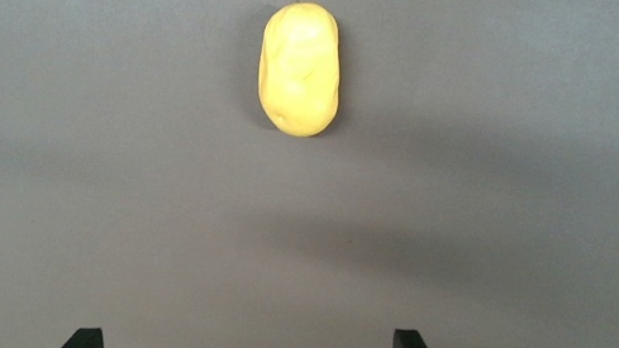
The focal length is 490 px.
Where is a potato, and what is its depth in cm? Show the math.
Pixel: (299, 72)
Opposite edges: (298, 3), (298, 136)
Size in pixels = 136 - 3 = 133 px
Physical size ≈ 8.6 cm
Distance from the camera = focal length * physical size / size in pixels = 490 * 8.6 / 133 = 31.7 cm
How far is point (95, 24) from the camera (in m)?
0.367
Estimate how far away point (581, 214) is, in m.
0.385
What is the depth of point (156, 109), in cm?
38.0
